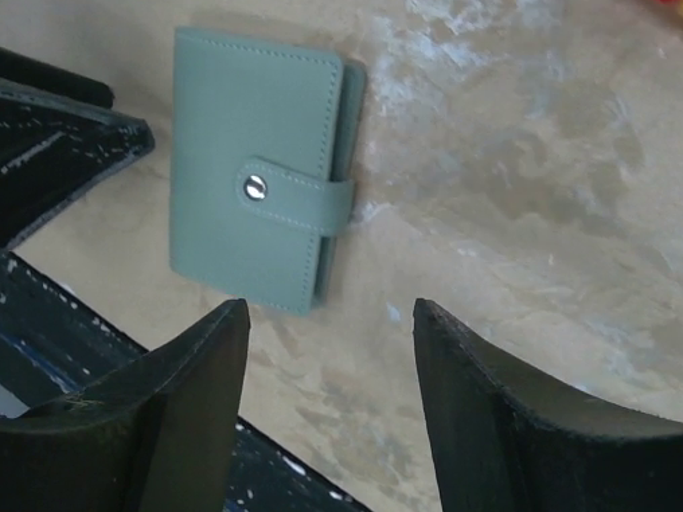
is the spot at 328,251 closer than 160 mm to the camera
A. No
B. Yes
A
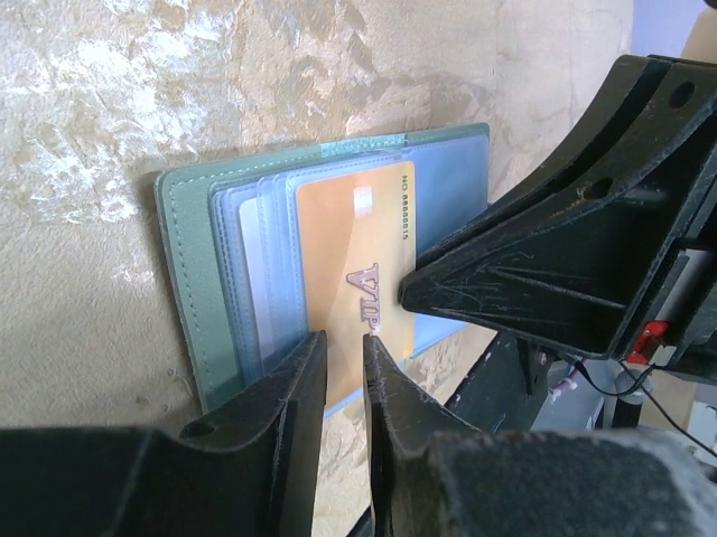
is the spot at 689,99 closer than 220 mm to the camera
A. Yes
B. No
A
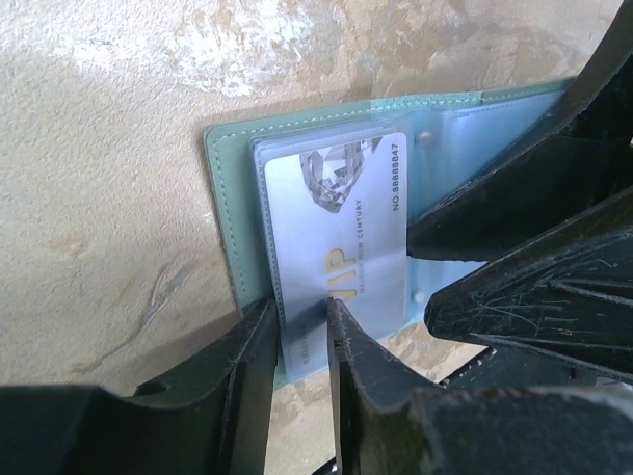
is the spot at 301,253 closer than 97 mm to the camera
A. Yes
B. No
B
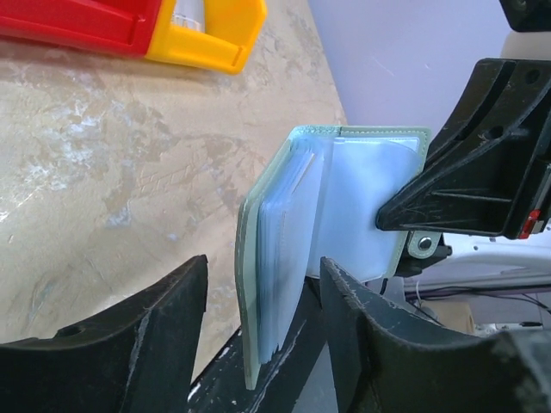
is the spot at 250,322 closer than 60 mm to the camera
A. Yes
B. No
B
